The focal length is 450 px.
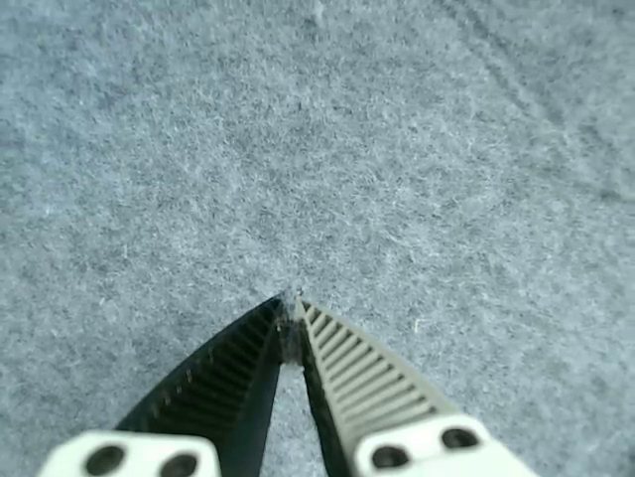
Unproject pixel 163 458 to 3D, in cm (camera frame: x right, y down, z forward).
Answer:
(-2.4, 3.4, 7.1)

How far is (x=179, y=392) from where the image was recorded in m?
0.09

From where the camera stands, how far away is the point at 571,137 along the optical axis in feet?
0.48

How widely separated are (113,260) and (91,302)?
1.7 cm

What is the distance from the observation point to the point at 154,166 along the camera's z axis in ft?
0.48

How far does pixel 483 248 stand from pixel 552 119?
46 millimetres

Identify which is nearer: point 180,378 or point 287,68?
point 180,378

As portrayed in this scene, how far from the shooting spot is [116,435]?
0.07 m

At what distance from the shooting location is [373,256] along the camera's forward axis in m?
0.15

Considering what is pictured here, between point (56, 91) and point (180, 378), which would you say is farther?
point (56, 91)

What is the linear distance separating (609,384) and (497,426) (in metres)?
0.04

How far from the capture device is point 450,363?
15.9 cm

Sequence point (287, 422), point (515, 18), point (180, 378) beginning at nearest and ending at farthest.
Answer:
point (180, 378) < point (515, 18) < point (287, 422)

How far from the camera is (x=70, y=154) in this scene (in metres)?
0.14

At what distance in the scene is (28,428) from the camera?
0.16 metres

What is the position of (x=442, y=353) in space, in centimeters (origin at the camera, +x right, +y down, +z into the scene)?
(4.4, 4.0, 15.8)

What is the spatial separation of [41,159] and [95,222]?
1.01 inches

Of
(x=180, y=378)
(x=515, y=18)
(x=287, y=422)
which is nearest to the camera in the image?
(x=180, y=378)

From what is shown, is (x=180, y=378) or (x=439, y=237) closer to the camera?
(x=180, y=378)

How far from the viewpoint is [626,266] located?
0.505ft

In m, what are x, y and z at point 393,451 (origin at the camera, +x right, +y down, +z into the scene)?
(0.013, 0.035, 0.074)

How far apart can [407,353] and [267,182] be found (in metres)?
0.08

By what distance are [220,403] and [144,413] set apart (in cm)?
1.4
